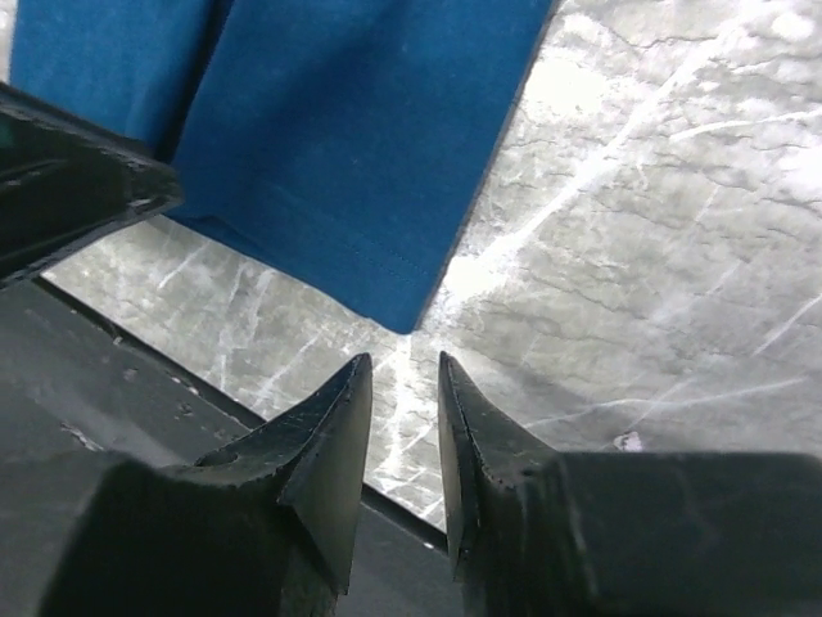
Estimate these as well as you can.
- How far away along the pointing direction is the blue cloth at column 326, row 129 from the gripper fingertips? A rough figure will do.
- About 0.09 metres
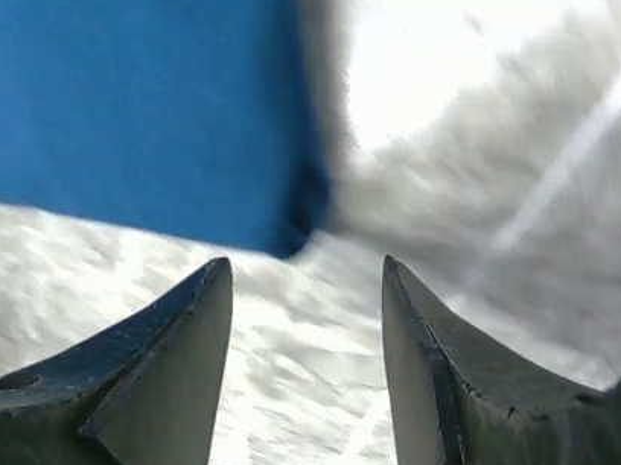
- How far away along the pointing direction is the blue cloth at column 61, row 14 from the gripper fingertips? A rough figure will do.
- About 0.07 metres
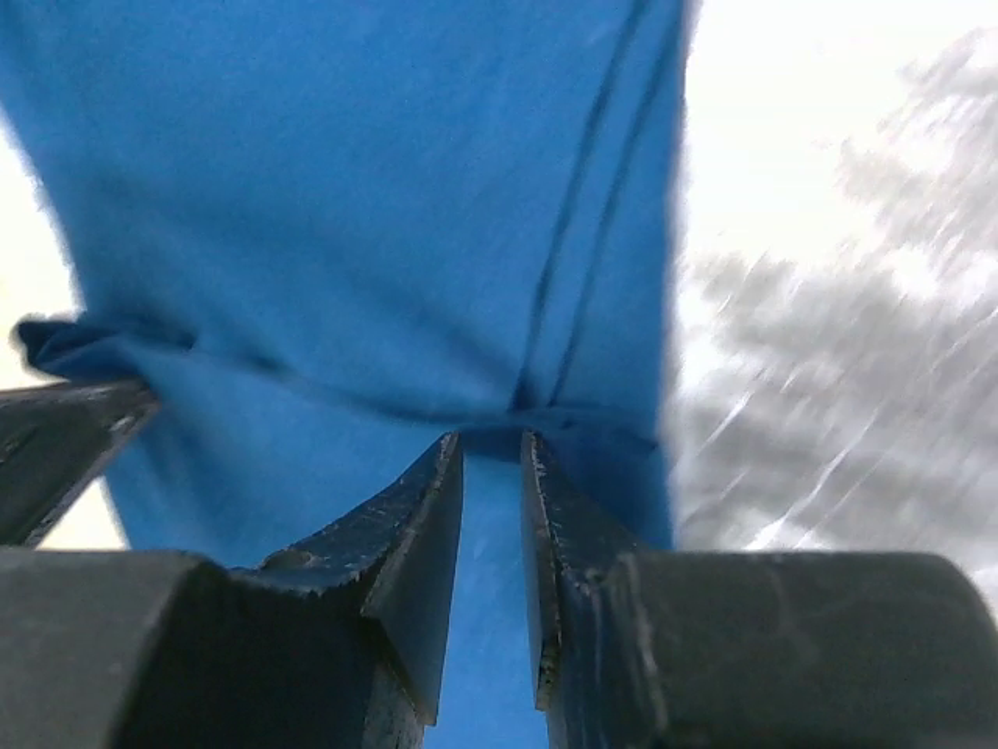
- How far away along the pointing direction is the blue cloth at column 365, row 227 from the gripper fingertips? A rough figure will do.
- About 0.05 metres
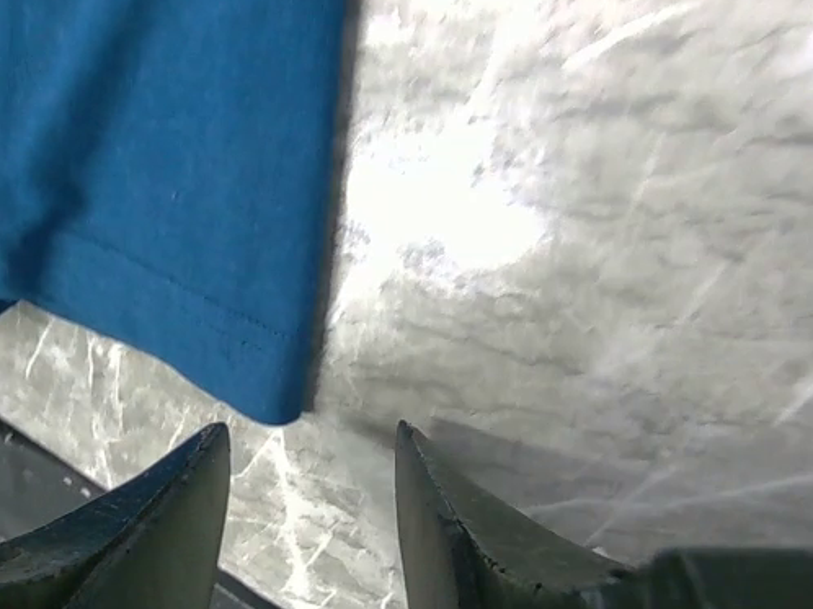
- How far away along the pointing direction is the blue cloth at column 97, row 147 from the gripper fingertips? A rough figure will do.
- About 0.08 metres
